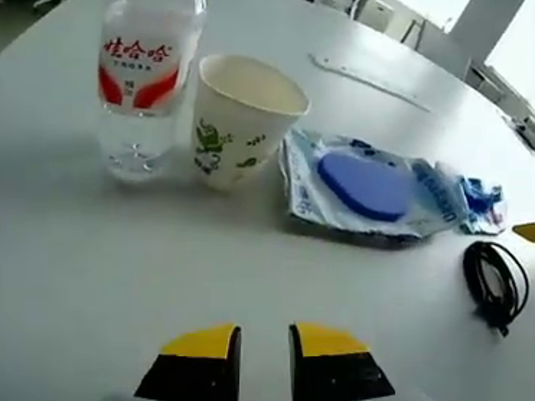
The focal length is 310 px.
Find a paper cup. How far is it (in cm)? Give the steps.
Position in the image: (225, 150)
Edge pixels: (194, 118), (287, 130)
Span in the image = sqrt((287 - 194)^2 + (130 - 118)^2) = 94 px
Real span ≈ 5.8 cm
Distance = focal length * real span / span in the image = 310 * 5.8 / 94 = 19.1 cm
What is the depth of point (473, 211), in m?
0.342
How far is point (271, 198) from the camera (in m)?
0.235
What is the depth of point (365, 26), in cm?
95.9
